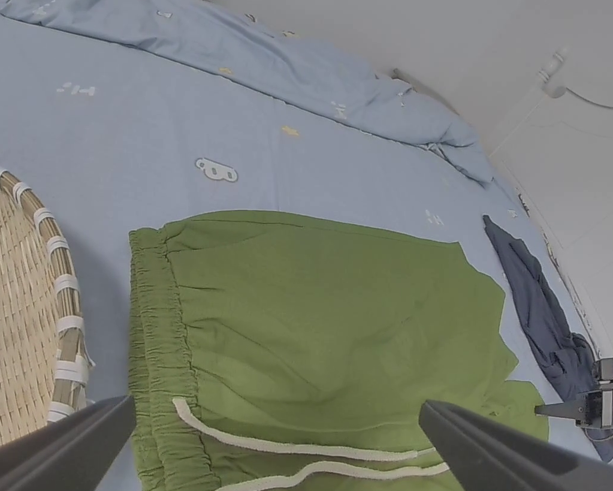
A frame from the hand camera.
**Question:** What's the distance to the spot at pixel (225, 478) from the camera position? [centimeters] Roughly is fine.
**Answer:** 15 centimeters

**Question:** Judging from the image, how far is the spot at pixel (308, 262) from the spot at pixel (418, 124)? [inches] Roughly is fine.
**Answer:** 24 inches

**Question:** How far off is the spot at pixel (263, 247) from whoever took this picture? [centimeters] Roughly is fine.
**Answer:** 30 centimeters

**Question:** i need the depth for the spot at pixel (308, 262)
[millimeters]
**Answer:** 316 millimeters

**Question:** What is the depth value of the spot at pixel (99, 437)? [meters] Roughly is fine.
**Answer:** 0.06 meters

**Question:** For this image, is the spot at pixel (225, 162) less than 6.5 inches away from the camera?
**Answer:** no

